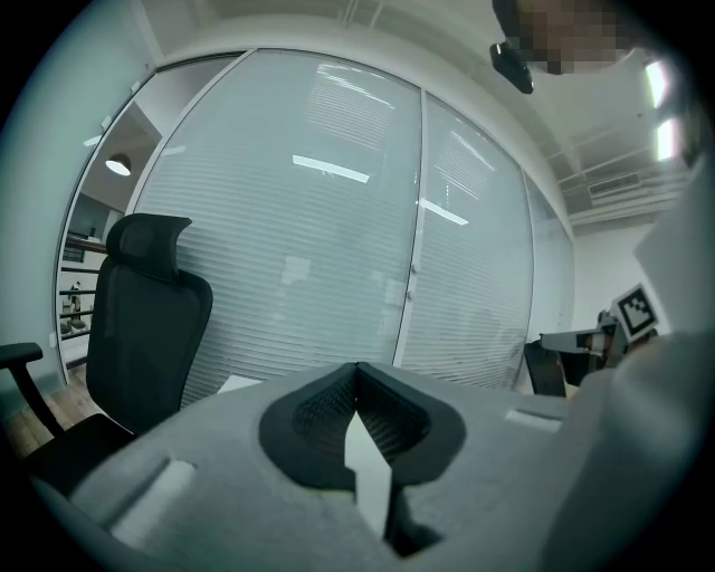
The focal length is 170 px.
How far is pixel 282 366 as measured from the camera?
0.470 meters

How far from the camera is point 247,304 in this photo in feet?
1.470

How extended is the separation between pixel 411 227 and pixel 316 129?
1.743 ft

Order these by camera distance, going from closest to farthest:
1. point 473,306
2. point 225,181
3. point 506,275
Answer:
1. point 225,181
2. point 473,306
3. point 506,275

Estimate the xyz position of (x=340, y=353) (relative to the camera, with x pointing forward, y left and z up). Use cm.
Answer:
(52.1, 5.8, -22.7)

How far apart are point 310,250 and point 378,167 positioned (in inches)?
16.33

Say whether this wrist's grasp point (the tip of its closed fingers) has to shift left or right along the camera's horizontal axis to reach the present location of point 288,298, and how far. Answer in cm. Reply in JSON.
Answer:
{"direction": "left", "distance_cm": 21.5}

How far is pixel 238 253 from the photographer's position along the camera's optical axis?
441 millimetres

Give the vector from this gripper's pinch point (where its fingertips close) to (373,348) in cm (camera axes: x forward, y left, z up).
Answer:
(44.2, -4.6, -16.6)

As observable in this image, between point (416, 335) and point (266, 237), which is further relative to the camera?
point (416, 335)

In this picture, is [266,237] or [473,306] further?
[473,306]

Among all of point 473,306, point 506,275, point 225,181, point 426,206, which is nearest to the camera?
point 225,181

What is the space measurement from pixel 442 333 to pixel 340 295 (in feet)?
1.469

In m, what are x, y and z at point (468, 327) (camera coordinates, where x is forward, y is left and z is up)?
(0.675, -0.504, -0.201)

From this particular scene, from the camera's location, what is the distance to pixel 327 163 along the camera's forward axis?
51.3 centimetres

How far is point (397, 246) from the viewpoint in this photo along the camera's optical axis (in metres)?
0.579

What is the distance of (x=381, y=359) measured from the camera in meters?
0.557

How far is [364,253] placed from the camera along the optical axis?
1.793 ft

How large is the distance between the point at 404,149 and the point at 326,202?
449 millimetres

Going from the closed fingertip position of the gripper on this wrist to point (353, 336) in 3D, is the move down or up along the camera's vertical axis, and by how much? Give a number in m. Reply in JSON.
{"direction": "down", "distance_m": 0.120}

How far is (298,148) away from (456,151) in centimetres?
80.5

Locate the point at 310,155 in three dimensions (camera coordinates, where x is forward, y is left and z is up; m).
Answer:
(0.495, 0.168, 0.449)

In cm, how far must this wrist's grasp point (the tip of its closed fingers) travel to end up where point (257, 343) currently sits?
48.2

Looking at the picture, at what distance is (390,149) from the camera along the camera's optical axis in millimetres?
581

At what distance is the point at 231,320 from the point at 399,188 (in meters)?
0.735

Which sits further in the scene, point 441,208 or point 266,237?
point 441,208

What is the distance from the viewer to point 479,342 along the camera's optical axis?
0.703 metres
